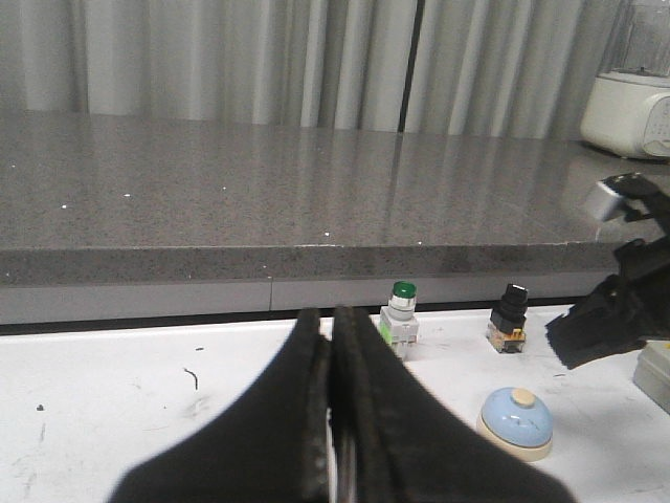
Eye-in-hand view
The camera is separated from the surface at (633, 148) by 1100 mm.
The surface at (456, 260) lies at roughly 620 mm from the camera.
From the viewpoint of this photo, the surface at (476, 33) is 1146 mm away.
Relative to the camera, the surface at (503, 271) sits at a depth of 642 mm.
